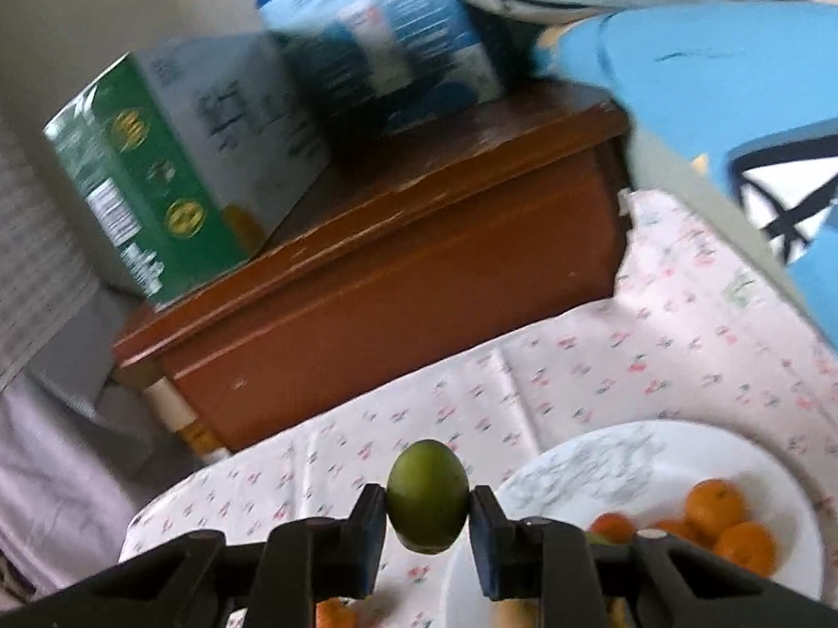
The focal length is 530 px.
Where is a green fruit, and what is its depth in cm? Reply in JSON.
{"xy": [429, 493], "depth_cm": 13.1}
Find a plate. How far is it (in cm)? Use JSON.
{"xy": [642, 467], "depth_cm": 30.2}
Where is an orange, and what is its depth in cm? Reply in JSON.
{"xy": [745, 545], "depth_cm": 20.8}
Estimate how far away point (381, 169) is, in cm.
46.6
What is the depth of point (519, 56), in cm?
53.2
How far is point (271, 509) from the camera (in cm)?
43.7
